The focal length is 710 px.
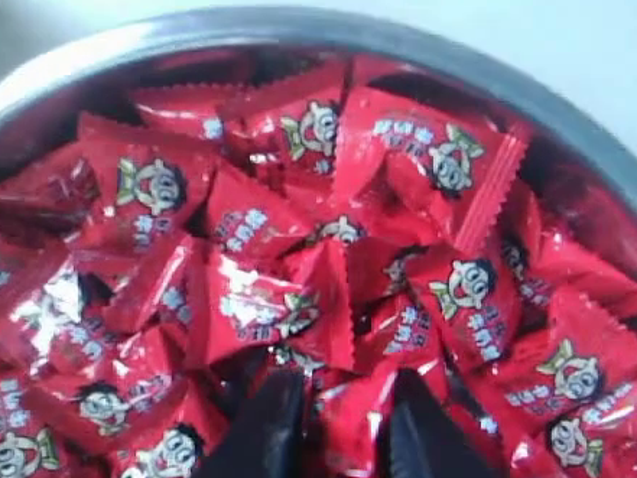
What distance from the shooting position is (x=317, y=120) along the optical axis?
168 mm

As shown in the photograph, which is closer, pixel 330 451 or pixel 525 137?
pixel 330 451

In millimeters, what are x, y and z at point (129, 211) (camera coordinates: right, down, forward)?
(-44, -6, 166)

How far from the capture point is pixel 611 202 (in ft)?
0.519

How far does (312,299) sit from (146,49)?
67 millimetres

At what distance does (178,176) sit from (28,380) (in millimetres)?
63

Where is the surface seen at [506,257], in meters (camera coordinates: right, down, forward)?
(0.046, 0.005, 0.175)

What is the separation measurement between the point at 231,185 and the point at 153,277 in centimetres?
2.8

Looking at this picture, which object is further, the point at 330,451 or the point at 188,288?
the point at 188,288

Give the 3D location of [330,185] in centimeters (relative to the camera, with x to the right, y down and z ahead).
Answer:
(0.3, -1.3, 17.0)

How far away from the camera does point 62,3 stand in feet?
0.647

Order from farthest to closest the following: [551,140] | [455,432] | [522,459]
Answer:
[522,459]
[551,140]
[455,432]

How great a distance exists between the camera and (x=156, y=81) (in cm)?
16.7

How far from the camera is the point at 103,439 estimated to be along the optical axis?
17.6 cm

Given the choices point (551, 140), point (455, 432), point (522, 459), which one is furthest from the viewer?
point (522, 459)

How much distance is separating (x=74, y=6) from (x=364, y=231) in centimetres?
10.6

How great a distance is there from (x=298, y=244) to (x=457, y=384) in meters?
0.055

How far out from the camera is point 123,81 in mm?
165

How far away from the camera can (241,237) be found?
0.174 metres

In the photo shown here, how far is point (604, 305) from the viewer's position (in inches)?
6.79

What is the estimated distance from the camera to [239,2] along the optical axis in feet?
0.636

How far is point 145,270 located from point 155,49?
0.166 feet

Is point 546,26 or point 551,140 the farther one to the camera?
point 546,26
